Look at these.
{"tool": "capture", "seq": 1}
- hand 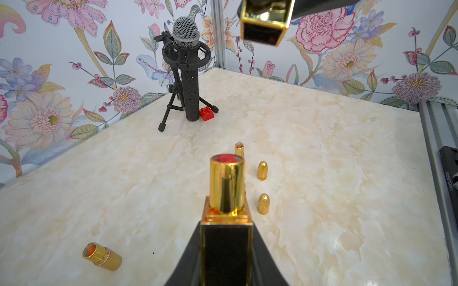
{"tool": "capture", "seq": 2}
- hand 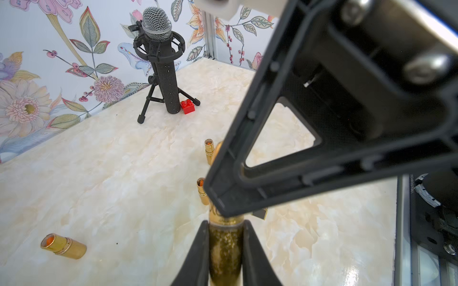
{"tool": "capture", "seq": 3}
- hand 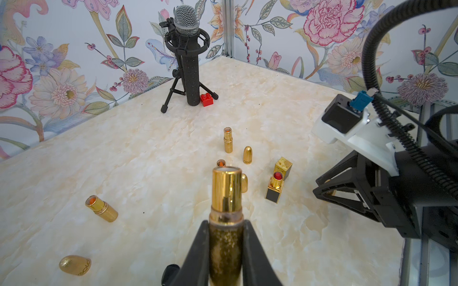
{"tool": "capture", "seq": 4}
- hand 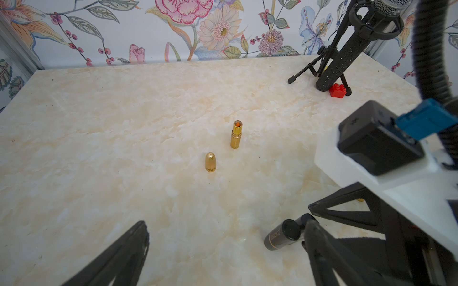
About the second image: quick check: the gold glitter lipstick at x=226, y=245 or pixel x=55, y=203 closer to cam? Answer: The gold glitter lipstick at x=226, y=245 is nearer the lens.
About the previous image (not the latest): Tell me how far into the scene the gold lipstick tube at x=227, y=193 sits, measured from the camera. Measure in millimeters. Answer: 83 mm, roughly.
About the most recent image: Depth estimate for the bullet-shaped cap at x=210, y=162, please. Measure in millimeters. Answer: 270 mm.
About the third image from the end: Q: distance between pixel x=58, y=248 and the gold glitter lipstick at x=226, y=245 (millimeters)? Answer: About 272 mm.
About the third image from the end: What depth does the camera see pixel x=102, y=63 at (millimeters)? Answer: Roughly 481 mm.
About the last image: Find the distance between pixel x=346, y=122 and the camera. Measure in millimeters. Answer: Somewhere near 113 mm.
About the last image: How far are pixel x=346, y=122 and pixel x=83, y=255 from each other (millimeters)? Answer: approx 321 mm
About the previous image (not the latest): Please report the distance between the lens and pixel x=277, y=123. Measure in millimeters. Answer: It's roughly 423 mm from the lens.
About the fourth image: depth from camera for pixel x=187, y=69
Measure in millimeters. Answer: It's roughly 482 mm from the lens.
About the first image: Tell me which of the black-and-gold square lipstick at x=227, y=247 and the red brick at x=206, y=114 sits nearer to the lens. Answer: The black-and-gold square lipstick is nearer the lens.
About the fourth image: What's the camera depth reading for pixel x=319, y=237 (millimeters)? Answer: Its depth is about 81 mm.
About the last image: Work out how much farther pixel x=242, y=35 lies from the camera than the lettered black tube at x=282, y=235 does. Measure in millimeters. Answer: The gap is 371 mm.
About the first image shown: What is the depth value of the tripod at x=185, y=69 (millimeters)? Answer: I'd estimate 316 mm.
